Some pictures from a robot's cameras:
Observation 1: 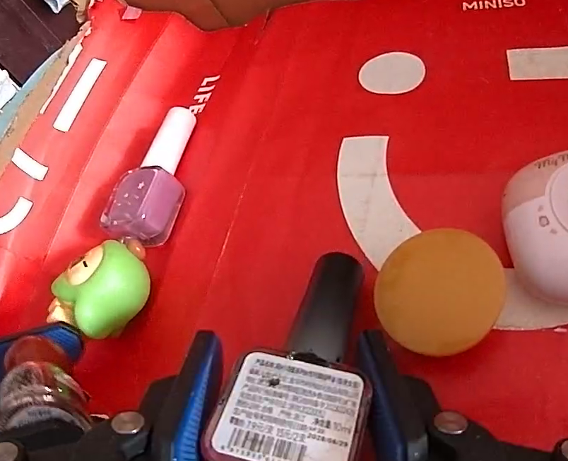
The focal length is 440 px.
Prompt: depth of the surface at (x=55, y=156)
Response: approx. 9.5 inches

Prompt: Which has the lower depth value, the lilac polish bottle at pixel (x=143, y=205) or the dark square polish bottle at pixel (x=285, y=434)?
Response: the dark square polish bottle

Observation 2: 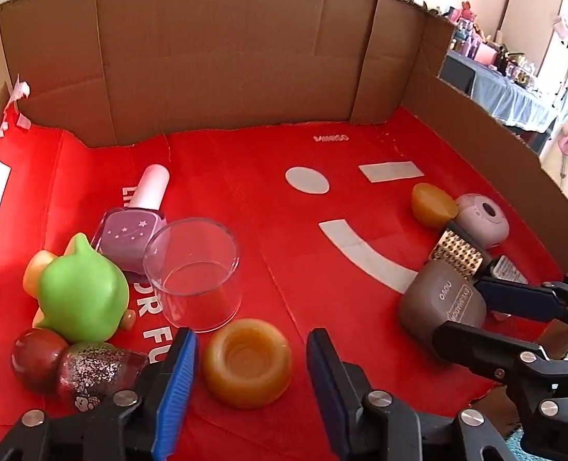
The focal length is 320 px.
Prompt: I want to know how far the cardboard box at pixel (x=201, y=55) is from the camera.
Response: approx. 7.9 inches

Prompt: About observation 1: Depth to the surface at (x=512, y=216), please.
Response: approx. 4.3 inches

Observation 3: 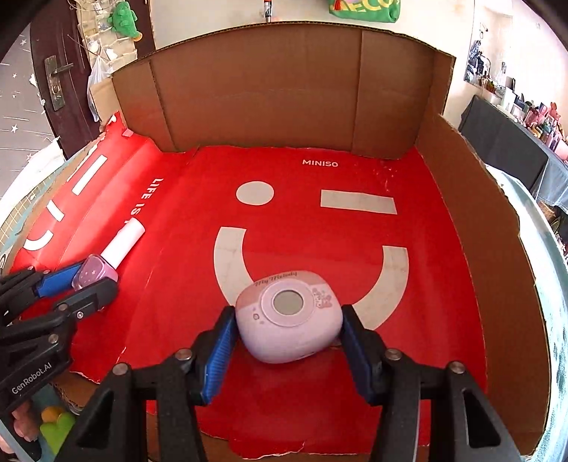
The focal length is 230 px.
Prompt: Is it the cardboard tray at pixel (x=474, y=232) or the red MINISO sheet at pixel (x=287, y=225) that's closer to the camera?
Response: the cardboard tray

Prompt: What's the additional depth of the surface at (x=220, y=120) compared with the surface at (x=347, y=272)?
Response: approx. 3.2 inches

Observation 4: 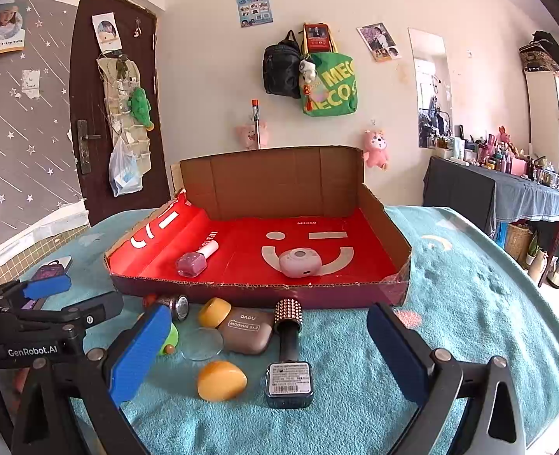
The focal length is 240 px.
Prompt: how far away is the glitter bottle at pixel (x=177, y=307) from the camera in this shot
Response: approx. 8.8 inches

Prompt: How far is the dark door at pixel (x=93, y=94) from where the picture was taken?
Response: approx. 29.4 inches

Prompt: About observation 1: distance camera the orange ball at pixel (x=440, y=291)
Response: approx. 4.3 inches

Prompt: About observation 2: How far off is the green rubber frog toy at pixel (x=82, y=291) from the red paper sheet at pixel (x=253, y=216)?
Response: approx. 4.3 inches

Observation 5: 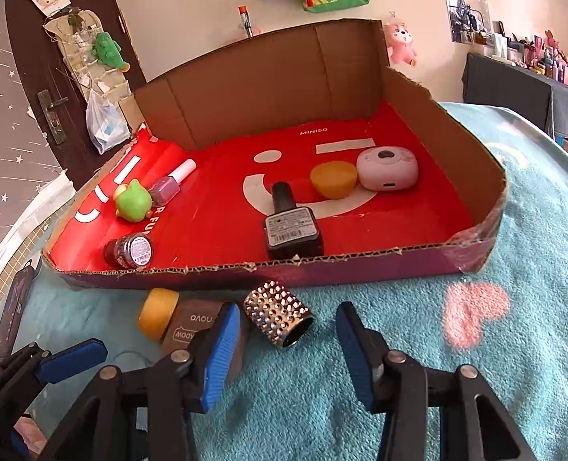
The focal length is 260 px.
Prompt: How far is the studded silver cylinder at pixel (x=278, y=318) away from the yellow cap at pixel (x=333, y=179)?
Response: approx. 4.6 inches

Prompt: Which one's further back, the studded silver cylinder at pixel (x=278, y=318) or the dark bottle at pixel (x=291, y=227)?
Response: the dark bottle

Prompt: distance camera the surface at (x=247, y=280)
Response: approx. 5.3 inches

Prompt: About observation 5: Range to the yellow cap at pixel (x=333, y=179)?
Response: approx. 7.5 inches

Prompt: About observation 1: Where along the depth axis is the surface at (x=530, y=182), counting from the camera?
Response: approx. 4.3 inches

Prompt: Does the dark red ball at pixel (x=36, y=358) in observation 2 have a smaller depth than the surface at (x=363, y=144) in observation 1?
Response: yes

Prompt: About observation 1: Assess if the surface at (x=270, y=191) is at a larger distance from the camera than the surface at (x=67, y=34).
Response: no

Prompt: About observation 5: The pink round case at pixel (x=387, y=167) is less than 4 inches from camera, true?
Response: no

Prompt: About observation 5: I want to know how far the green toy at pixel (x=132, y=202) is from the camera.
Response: approx. 9.3 inches

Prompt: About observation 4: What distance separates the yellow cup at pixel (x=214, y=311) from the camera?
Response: approx. 8.2 inches

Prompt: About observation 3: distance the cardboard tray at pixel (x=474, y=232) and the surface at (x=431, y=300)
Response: approx. 2.0 inches

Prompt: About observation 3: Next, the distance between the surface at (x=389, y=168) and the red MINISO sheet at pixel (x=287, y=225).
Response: approx. 5.1 inches

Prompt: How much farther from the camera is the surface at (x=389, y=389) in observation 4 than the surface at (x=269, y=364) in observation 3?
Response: 1.3 inches

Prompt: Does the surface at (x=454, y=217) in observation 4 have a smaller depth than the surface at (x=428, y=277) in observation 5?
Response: no

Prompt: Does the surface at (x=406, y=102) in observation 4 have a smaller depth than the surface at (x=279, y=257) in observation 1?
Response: no

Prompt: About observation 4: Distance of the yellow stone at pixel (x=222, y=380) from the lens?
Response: approx. 5.4 inches

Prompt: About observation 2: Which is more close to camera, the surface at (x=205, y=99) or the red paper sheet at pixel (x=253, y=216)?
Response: the red paper sheet at pixel (x=253, y=216)

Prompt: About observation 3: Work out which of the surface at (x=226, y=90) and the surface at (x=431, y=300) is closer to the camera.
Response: the surface at (x=431, y=300)

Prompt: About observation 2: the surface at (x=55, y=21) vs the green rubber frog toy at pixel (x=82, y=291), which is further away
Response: the surface at (x=55, y=21)

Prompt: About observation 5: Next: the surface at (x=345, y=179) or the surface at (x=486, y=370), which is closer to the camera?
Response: the surface at (x=486, y=370)

